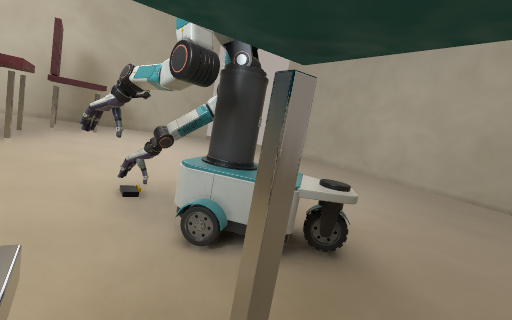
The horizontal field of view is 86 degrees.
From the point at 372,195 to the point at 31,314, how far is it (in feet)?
6.896

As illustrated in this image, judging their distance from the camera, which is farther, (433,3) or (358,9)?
(358,9)

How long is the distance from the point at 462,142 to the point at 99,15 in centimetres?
436.8

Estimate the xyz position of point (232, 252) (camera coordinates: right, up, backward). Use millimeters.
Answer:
(-67, -265, -780)

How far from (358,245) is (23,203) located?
1.132 metres

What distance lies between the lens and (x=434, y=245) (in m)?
1.175

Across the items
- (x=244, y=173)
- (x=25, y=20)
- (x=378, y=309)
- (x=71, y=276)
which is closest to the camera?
(x=71, y=276)

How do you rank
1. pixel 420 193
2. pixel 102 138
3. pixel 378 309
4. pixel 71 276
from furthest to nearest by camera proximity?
pixel 420 193 > pixel 102 138 > pixel 378 309 > pixel 71 276

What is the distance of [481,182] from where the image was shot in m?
2.571

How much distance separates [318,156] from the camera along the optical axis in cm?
428.5

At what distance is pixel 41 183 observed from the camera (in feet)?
3.466

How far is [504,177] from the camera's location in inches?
96.00

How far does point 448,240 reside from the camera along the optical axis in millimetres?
1287

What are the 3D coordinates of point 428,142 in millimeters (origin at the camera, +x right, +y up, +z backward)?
(1885, 191, -2981)

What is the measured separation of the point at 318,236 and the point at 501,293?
1.865 ft

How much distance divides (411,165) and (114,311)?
332.1cm

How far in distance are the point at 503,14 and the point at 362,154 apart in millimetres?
3698

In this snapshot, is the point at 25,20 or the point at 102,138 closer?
the point at 102,138

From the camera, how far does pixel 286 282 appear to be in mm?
676

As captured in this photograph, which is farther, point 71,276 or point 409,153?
point 409,153

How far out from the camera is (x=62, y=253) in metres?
0.627

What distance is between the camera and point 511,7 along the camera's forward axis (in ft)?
0.527

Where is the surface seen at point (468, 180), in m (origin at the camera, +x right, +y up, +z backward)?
(2.069, -0.200, -2.656)
